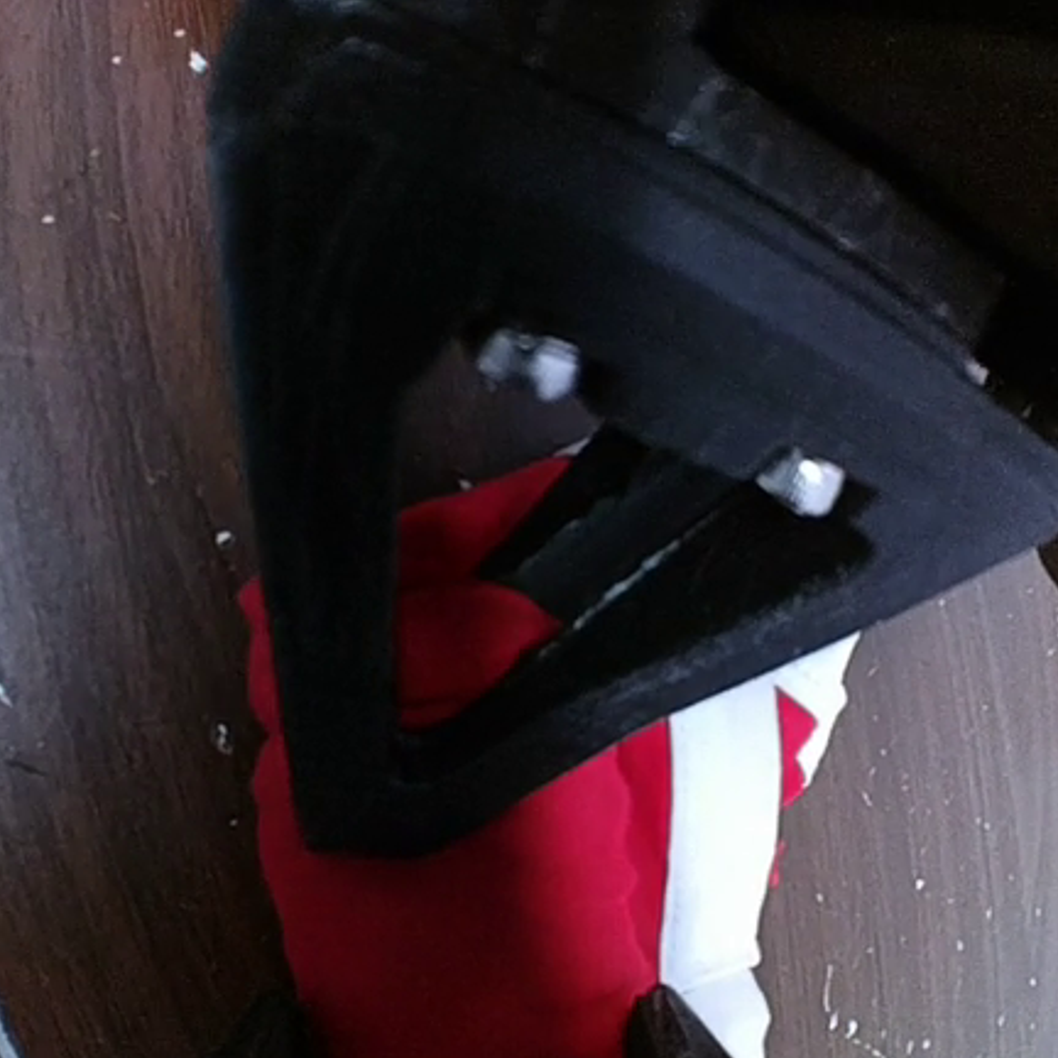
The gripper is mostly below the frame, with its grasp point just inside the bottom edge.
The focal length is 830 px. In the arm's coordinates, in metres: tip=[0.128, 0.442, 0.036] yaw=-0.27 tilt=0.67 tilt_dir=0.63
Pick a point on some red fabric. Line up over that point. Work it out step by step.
Red fabric: pixel (471, 978)
Going straight down, the gripper lands at: (465, 1022)
Gap right in the image ≈ -0.002 m
Gap up in the image ≈ 0.009 m
Image right, in the arm's axes = (cos(yaw), sin(yaw)) = (cos(-0.27), sin(-0.27)) = (0.964, -0.267)
Image up, in the arm's axes = (-sin(yaw), cos(yaw)) = (0.267, 0.964)
Move = gap right * image right + gap up * image up = -0.002 * (0.964, -0.267) + 0.009 * (0.267, 0.964) = (0.000, 0.009) m
Goal = tip + move = (0.128, 0.442) + (0.000, 0.009) = (0.128, 0.451) m
Distance to move = sqrt(0.000^2 + 0.009^2) = 0.009 m
Lined up before moving (within 0.02 m)? 0.009 < 0.02, so yes
